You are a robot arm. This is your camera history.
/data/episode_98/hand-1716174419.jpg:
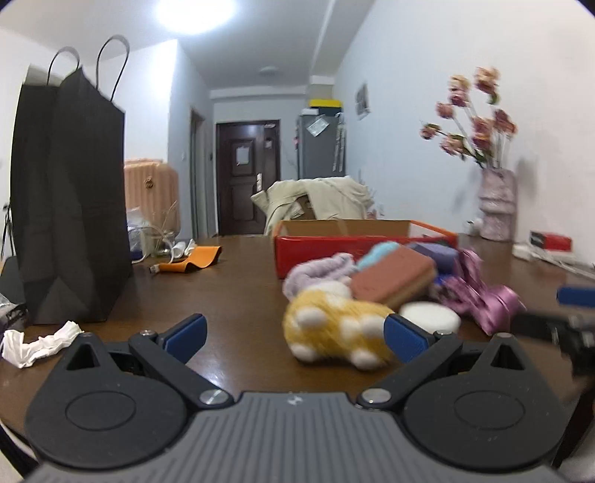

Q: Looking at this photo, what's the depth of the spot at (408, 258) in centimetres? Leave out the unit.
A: 31.8
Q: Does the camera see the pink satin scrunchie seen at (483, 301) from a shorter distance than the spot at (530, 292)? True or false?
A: true
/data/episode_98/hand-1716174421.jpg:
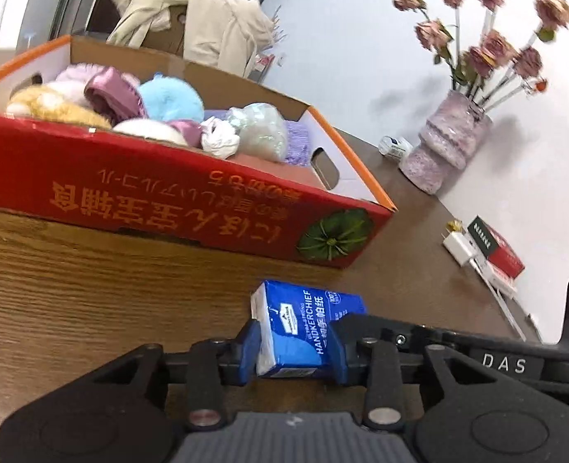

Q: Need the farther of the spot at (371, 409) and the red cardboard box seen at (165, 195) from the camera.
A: red cardboard box seen at (165, 195)
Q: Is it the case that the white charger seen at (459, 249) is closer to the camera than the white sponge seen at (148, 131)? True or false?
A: false
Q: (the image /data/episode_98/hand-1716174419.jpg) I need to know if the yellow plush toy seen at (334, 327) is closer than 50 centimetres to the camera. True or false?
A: true
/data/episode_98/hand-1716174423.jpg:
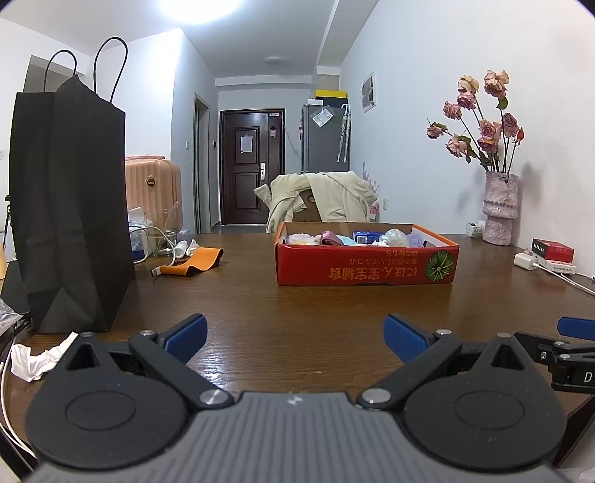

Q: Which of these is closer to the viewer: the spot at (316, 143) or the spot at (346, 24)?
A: spot at (346, 24)
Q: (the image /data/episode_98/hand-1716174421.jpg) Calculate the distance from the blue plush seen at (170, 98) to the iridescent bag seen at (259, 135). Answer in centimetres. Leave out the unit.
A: 10.3
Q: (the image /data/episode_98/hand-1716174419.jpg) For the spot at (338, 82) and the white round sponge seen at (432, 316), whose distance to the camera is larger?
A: spot at (338, 82)
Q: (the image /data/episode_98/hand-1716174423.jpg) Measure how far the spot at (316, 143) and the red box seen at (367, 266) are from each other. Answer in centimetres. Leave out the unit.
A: 298.0
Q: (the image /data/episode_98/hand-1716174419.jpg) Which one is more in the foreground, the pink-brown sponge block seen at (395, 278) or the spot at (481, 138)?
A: pink-brown sponge block seen at (395, 278)
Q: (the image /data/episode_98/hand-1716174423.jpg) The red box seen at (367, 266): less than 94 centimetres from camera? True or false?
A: true
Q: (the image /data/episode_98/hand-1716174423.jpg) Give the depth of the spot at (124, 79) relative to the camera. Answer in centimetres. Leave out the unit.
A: 229.4
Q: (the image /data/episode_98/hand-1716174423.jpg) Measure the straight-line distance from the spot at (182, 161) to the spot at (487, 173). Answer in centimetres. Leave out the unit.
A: 313.4
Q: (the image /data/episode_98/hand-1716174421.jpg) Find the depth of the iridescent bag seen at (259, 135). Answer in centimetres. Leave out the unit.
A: 26.4
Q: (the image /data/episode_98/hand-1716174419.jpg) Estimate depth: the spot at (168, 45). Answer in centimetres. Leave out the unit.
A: 231.2
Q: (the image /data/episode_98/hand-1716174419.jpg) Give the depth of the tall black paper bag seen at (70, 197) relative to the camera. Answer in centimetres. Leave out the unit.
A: 24.2
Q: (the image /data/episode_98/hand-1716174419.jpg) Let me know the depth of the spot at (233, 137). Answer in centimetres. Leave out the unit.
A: 467.9
